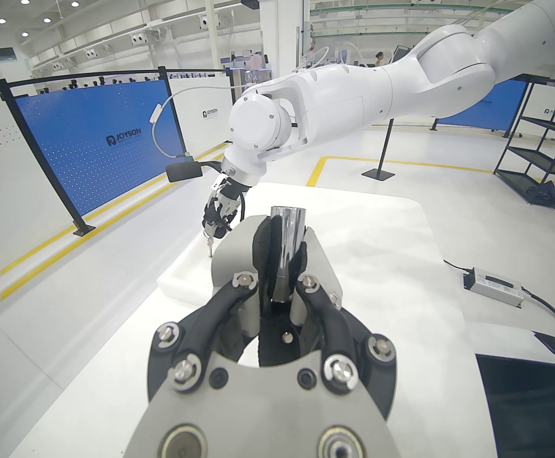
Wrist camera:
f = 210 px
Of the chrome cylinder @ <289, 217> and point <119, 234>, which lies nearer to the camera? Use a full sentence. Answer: Between point <119, 234> and the chrome cylinder @ <289, 217>, the nearer to the camera turns out to be the chrome cylinder @ <289, 217>.
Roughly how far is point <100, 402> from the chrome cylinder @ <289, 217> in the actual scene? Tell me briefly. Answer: Point <100, 402> and the chrome cylinder @ <289, 217> are 1.3 ft apart.
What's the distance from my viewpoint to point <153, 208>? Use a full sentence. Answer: From where the picture was taken, point <153, 208> is about 6.7 ft away.
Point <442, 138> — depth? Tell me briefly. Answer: The distance between the lens and point <442, 138> is 11.6 ft.
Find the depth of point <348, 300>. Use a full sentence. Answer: Seen from the camera, point <348, 300> lies at a depth of 1.3 ft.
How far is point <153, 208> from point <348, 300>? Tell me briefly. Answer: distance from point <153, 208> to point <348, 300> is roughly 7.0 ft
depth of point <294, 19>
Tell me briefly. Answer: Measured from the camera, point <294, 19> is 12.0 ft away.
